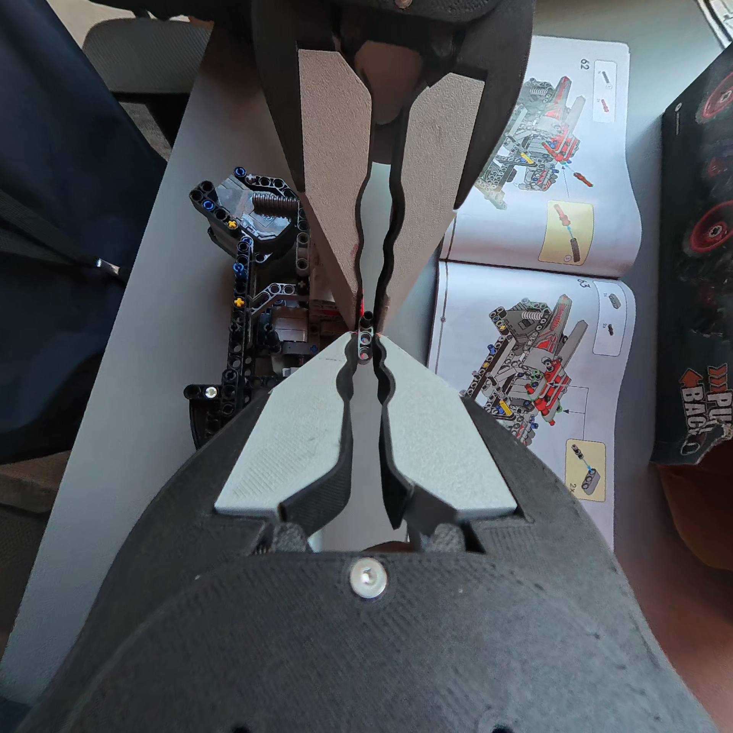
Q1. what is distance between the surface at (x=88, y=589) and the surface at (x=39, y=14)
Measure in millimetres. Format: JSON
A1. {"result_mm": 387}

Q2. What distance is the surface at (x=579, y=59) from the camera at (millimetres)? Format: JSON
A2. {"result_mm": 238}

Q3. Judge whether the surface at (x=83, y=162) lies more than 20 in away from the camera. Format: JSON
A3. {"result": false}

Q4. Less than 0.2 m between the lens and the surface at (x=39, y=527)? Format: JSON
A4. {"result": false}

